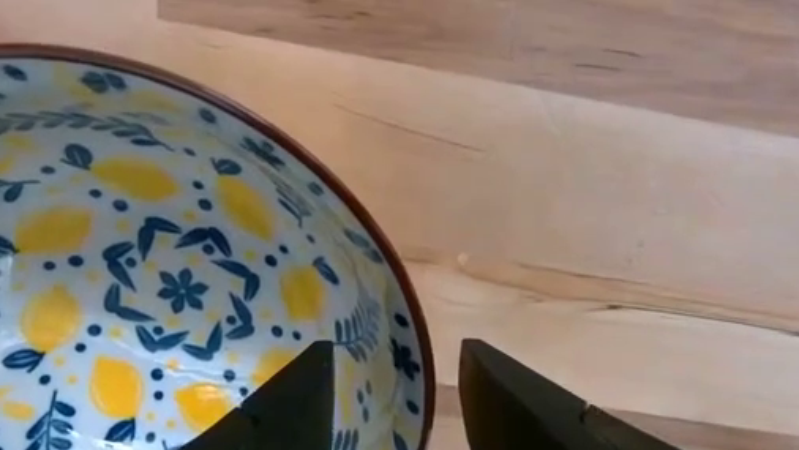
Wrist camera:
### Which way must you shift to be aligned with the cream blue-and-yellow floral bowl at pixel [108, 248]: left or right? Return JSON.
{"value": "left"}

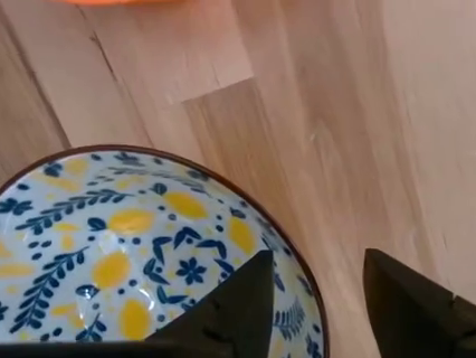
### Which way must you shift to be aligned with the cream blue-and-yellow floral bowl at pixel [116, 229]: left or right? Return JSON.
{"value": "left"}

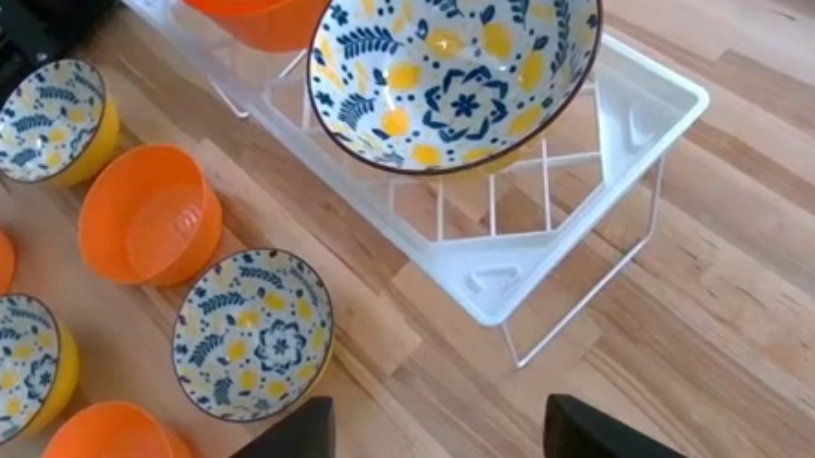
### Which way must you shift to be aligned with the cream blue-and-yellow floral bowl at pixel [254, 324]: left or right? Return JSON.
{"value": "left"}

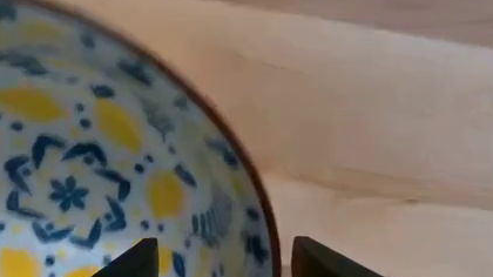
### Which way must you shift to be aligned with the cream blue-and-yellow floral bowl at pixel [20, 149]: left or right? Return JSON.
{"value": "left"}

